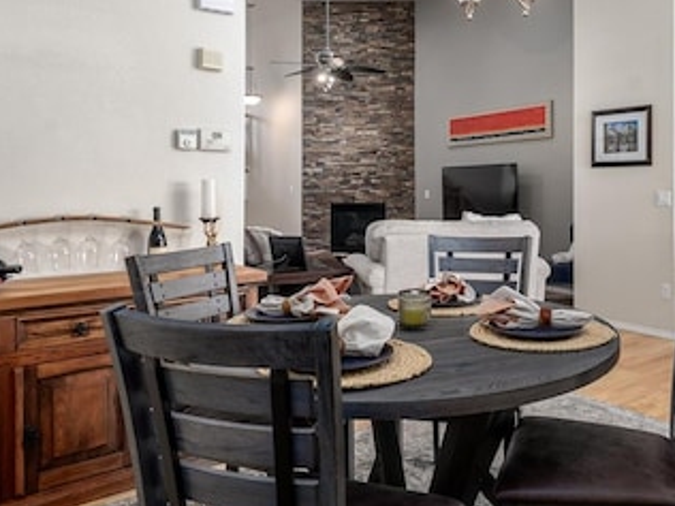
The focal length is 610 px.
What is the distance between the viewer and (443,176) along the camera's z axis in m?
8.15

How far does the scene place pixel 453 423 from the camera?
1694mm

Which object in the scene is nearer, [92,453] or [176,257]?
[176,257]

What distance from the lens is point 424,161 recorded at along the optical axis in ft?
28.6

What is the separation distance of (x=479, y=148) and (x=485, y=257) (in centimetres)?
565

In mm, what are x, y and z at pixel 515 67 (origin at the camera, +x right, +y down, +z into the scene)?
(2227, -2321, 7206)

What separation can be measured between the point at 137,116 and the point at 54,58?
388mm

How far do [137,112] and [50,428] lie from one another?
54.3 inches

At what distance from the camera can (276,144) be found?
368 inches

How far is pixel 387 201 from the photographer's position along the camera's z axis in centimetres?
881

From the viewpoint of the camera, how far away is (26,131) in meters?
2.86

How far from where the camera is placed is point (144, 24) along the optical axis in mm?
3026

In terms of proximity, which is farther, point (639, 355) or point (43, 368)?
point (639, 355)

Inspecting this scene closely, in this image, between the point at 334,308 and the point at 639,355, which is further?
the point at 639,355

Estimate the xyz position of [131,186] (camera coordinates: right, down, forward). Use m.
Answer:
(-0.90, -0.32, 3.09)

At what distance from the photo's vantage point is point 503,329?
160 cm

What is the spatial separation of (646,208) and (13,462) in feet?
13.4

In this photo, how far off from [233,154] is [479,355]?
7.00 feet

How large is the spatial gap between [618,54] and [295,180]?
17.4ft

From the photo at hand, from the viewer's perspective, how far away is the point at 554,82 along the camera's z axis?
673 cm

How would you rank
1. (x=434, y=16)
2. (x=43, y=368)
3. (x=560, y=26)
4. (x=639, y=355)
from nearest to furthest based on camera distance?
(x=43, y=368)
(x=639, y=355)
(x=560, y=26)
(x=434, y=16)

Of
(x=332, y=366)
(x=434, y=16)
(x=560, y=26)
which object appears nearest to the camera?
(x=332, y=366)

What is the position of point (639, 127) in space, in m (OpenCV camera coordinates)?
(2.33, -0.97, 4.31)
